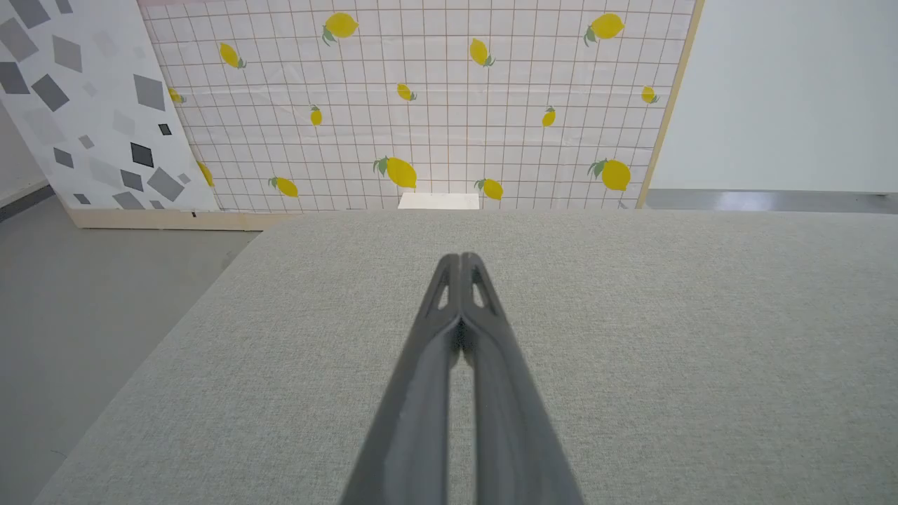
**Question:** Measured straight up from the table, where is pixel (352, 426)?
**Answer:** 0.0 in

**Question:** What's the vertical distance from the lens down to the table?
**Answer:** 8.7 in

